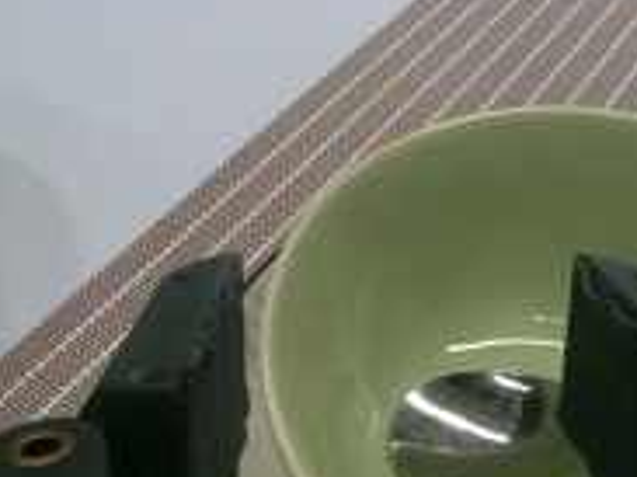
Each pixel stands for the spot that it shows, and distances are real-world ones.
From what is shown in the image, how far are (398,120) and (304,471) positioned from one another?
196mm

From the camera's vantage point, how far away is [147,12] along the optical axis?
0.35 metres

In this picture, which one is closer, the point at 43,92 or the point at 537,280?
the point at 537,280

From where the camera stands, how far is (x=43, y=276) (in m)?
0.24

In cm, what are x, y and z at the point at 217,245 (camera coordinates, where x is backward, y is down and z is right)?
(-24.8, 0.2, -3.3)

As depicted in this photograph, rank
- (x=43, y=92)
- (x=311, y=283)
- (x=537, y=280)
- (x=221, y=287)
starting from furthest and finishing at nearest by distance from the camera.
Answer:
(x=43, y=92) > (x=537, y=280) > (x=311, y=283) > (x=221, y=287)

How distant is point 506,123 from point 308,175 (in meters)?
0.11

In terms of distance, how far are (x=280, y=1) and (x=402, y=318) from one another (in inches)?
8.34

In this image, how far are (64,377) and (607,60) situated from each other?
0.24 meters

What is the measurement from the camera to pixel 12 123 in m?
0.30

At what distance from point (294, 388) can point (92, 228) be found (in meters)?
0.14

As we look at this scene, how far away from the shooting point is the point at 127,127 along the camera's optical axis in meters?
0.29

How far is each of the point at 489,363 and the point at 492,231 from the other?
0.03m

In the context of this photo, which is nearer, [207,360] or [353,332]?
[207,360]

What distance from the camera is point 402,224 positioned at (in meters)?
0.17

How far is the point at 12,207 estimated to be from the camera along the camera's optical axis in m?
0.27

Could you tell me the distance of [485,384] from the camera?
0.566 ft

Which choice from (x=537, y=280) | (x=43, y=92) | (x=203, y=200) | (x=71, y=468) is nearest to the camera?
(x=71, y=468)

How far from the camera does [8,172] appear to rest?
0.912 feet

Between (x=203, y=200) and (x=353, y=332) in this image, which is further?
(x=203, y=200)

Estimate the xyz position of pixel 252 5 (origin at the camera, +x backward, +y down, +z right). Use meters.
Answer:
(-0.347, -0.105, -0.030)

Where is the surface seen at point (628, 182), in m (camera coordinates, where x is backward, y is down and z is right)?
(-0.172, -0.013, 0.071)

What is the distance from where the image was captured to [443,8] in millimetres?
338
